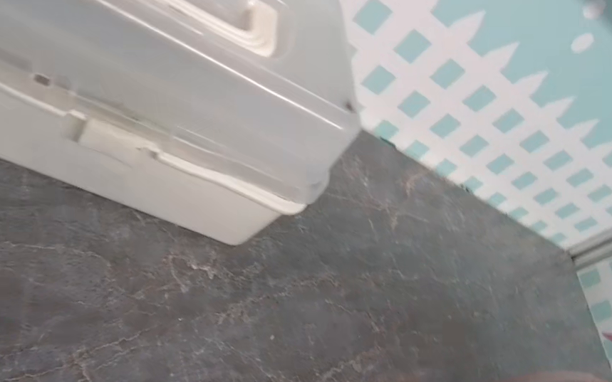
pixel (x=75, y=299) camera distance: 10.2 inches.
which farther pixel (x=373, y=43) or pixel (x=75, y=267): Pixel (x=373, y=43).
pixel (x=75, y=267) to pixel (x=536, y=250) straight line: 26.3 inches.
greater camera distance (pixel (x=536, y=250), pixel (x=597, y=49)): Pixel (x=536, y=250).
pixel (x=291, y=7) range from camera: 12.0 inches.
camera-to-pixel (x=410, y=8) distance: 20.3 inches.
